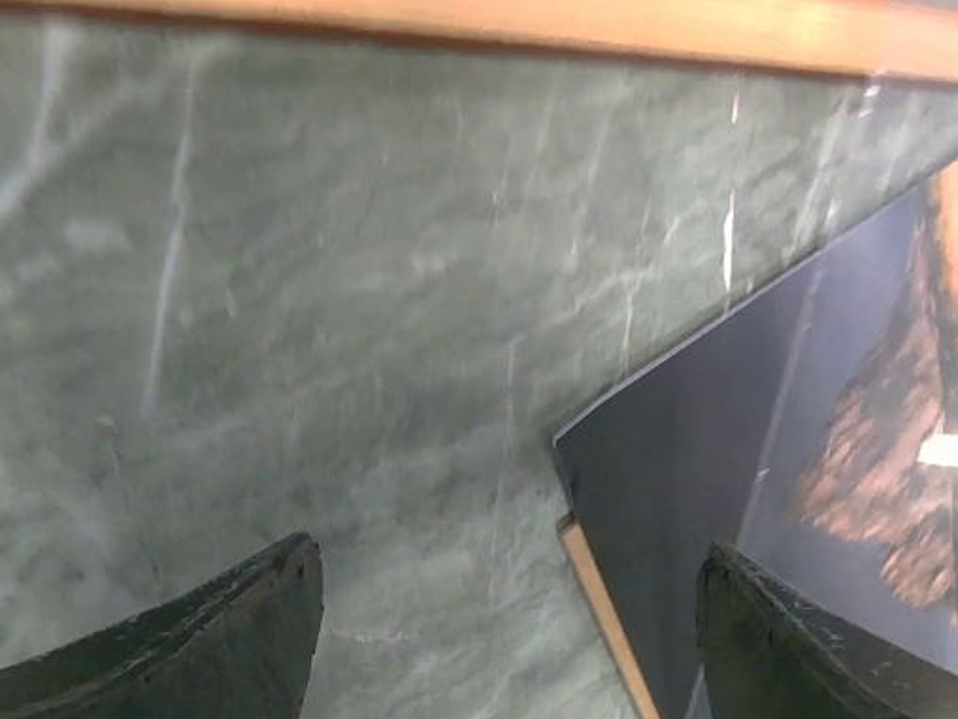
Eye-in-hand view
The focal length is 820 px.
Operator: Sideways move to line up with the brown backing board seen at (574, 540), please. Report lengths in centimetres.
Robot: right by 1.4
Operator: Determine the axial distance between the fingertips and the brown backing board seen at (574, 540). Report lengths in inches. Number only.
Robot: 1.2
